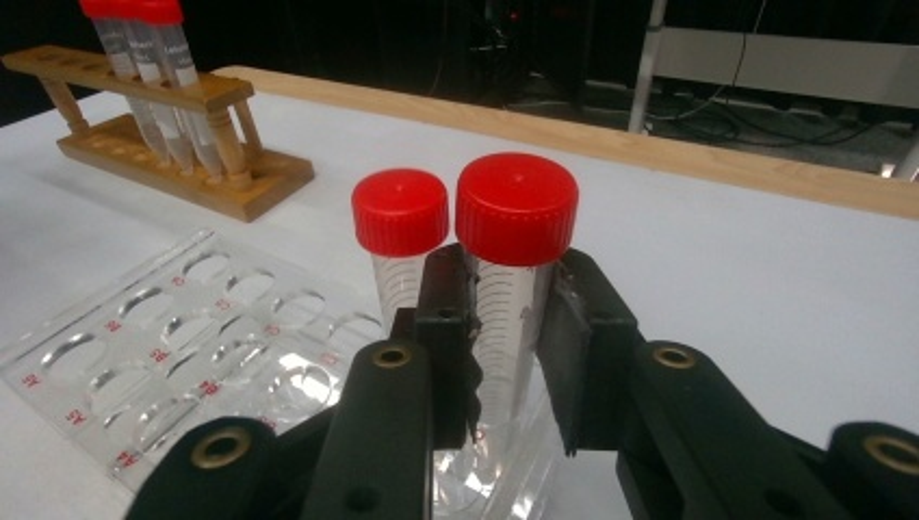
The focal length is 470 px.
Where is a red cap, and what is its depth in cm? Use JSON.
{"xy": [514, 189], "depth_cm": 6.7}
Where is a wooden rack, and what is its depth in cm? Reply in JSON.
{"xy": [265, 174], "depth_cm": 34.0}
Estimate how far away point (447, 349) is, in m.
0.073
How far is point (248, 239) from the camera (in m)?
0.306
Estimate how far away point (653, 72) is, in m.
1.510
